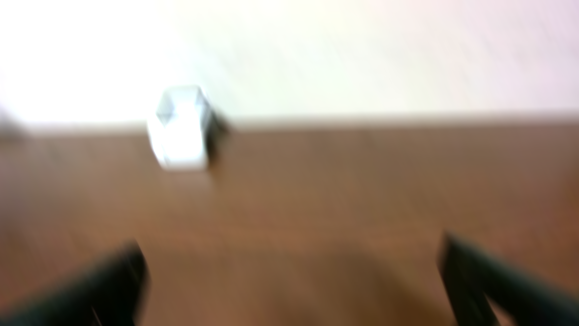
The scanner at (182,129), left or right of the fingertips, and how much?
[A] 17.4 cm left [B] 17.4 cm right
A

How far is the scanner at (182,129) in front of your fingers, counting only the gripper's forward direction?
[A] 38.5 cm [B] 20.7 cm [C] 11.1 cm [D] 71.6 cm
A

